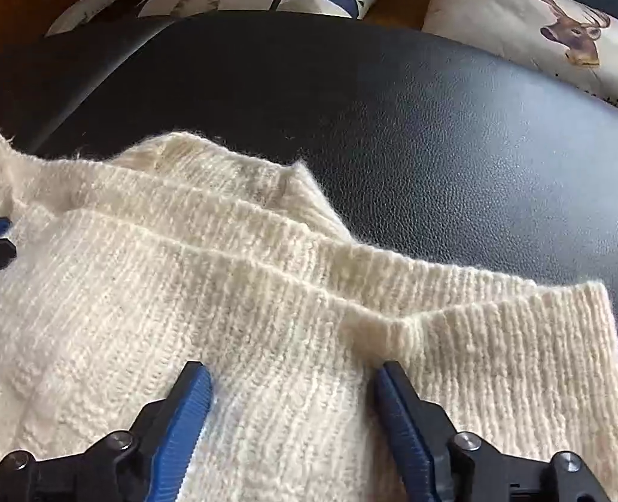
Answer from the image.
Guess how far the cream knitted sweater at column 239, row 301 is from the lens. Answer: Around 5.0 in
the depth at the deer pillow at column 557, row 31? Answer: Around 15.3 in
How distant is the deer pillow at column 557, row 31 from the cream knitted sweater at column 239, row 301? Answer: Around 23.4 in
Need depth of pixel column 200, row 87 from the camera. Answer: Around 9.4 in
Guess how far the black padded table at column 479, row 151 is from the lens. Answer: Around 7.2 in
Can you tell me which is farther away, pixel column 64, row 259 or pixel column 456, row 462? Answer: Pixel column 64, row 259
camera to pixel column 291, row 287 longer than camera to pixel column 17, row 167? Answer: No
